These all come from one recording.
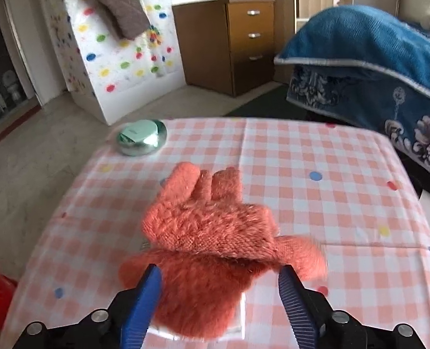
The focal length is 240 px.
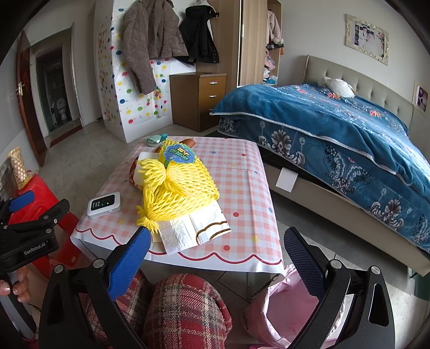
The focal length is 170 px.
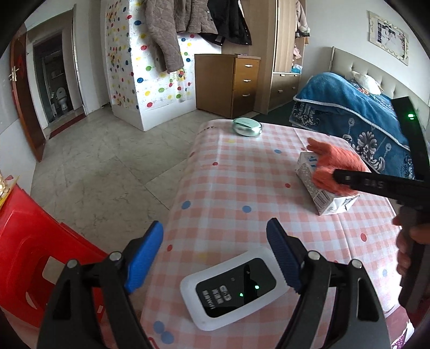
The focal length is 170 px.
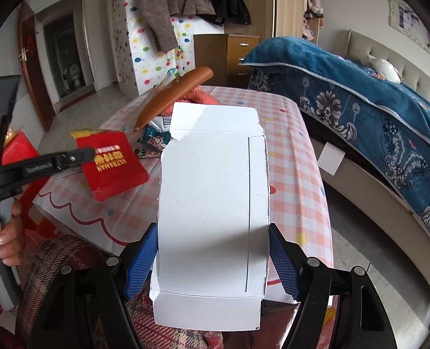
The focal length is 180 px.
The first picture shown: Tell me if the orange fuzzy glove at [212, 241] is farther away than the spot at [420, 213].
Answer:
nope
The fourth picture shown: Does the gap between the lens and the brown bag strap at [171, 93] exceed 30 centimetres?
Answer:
nope
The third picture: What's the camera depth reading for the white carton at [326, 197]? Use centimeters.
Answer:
17.6 centimetres
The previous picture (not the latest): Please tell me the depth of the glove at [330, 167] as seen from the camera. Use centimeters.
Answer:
18.3 centimetres
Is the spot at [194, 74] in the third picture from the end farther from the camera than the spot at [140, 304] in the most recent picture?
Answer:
yep
